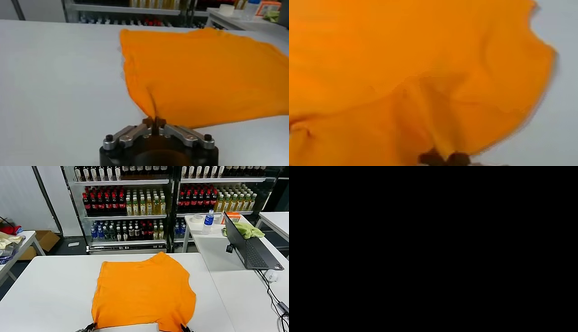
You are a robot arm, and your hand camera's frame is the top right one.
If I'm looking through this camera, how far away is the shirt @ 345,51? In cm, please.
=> 38.2
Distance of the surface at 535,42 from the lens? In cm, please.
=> 37.4
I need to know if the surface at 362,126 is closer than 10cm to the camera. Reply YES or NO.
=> NO.
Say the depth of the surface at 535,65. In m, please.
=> 0.336
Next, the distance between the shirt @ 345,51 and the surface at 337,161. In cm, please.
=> 17.0
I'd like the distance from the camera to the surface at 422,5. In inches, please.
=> 19.3
